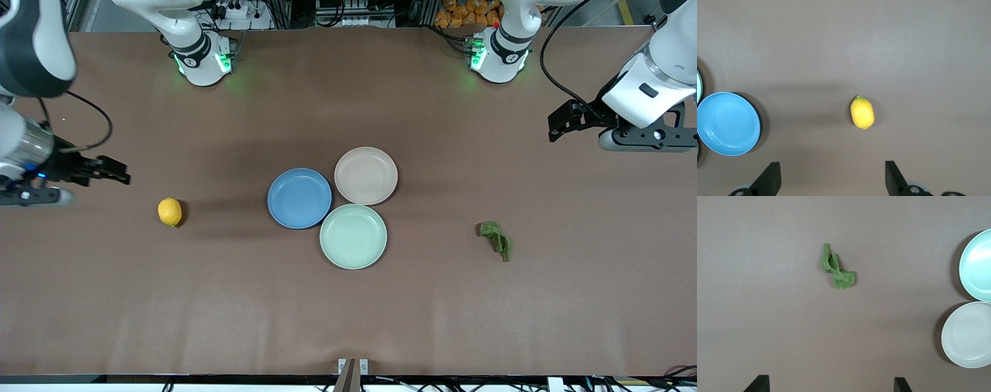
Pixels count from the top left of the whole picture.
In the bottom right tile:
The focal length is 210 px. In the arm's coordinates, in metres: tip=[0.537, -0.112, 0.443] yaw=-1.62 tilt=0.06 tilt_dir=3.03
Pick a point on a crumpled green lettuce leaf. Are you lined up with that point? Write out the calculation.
Crumpled green lettuce leaf: at (837, 272)
Spot straight below the gripper: (842, 307)
Gap right in the picture ≈ -0.011 m
Gap up in the picture ≈ 0.097 m
Picture right, in the arm's axes = (cos(yaw), sin(yaw)) = (cos(-1.62), sin(-1.62)) = (-0.049, -0.999)
Picture up, in the arm's axes = (-sin(yaw), cos(yaw)) = (0.999, -0.049)
Move = gap right × picture right + gap up × picture up = -0.011 × (-0.049, -0.999) + 0.097 × (0.999, -0.049) = (0.097, 0.006) m
Goal = tip + move = (0.537, -0.112) + (0.097, 0.006) = (0.634, -0.106) m
Distance to move = √(0.097² + 0.006²) = 0.097 m
Lined up (within 0.02 m)? 0.097 ≥ 0.02, so no
